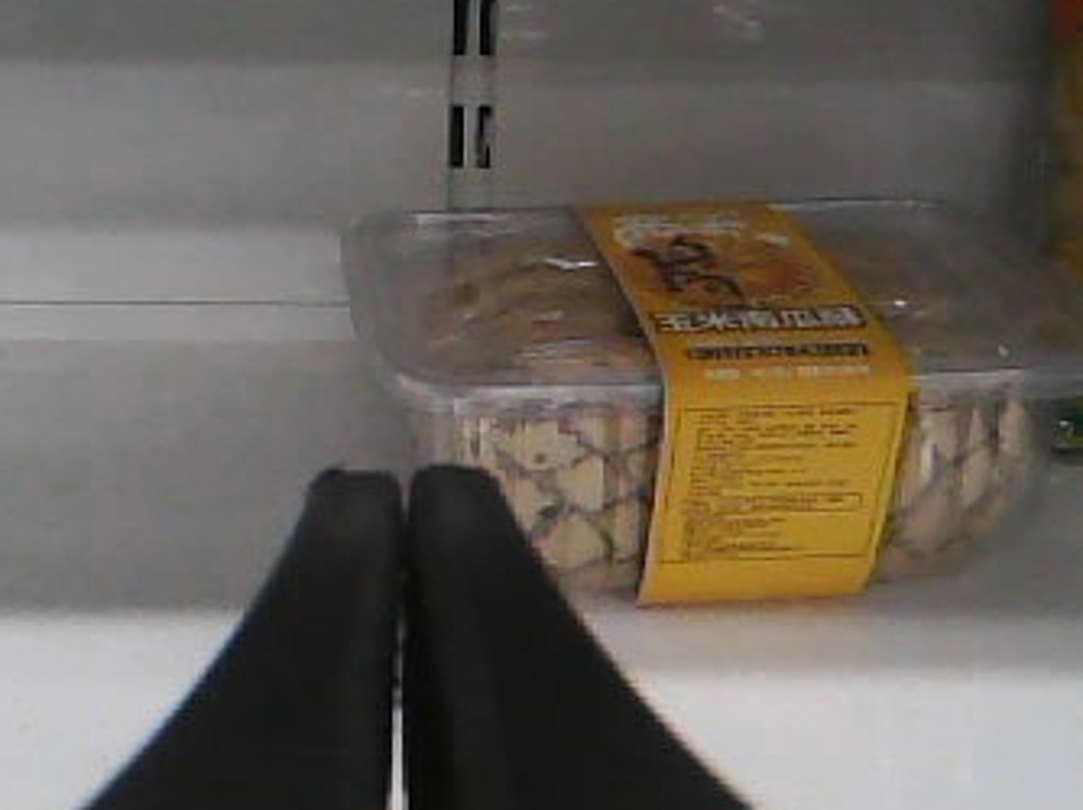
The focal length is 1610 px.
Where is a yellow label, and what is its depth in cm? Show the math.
Pixel: (786, 383)
Opposite edges: (666, 408), (906, 370)
Span in the image = sqrt((906 - 666)^2 + (408 - 370)^2) = 243 px
Real span ≈ 7.1 cm
Distance from the camera = focal length * real span / span in the image = 1610 * 7.1 / 243 = 47.0 cm
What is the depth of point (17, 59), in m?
0.660
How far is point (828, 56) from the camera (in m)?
0.654
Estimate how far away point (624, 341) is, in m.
0.486
